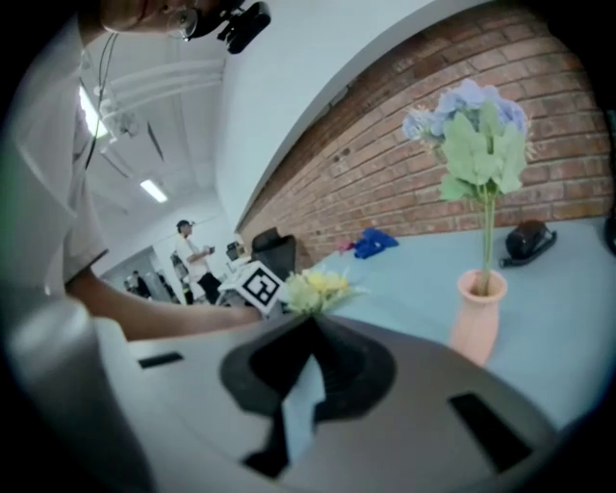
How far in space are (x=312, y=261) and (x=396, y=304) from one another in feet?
3.417

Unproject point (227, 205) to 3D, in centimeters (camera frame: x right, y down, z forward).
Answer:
(-197.7, -83.2, 304.7)

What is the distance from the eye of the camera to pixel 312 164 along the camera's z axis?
79.5 centimetres

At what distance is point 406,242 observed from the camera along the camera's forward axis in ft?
1.638

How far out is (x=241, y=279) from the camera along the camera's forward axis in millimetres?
197

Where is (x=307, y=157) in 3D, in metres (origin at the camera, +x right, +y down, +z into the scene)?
(-0.028, -0.505, 0.800)

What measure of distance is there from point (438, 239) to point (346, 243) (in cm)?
39.8

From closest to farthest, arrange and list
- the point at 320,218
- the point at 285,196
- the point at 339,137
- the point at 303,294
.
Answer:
the point at 303,294
the point at 339,137
the point at 320,218
the point at 285,196

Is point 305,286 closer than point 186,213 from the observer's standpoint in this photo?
Yes

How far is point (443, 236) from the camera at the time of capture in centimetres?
40.6

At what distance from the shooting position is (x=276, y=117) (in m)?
0.639

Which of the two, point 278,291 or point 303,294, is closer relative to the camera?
point 278,291

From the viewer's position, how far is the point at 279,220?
4.843ft

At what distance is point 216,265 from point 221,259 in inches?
9.70

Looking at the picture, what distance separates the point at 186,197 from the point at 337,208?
4.942 metres

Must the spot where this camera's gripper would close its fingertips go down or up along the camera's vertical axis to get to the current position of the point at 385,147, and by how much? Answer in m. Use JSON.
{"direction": "up", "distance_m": 0.413}

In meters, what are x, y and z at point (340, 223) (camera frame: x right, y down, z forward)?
(0.166, -0.101, 0.834)

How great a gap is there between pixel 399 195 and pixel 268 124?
0.840 meters

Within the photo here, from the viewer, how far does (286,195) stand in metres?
1.167

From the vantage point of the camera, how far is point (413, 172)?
43.2cm

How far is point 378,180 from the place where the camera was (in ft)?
1.808

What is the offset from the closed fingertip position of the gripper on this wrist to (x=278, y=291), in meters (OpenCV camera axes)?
(-0.048, 0.030, 0.121)

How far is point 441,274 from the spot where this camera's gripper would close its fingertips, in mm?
348

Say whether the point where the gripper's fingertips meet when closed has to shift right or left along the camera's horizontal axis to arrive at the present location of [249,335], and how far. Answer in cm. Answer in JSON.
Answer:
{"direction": "left", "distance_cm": 2.5}

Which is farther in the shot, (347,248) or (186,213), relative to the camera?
(186,213)

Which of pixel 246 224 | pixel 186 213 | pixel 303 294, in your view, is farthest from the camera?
pixel 186 213

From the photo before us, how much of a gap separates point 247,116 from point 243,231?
2.942 meters
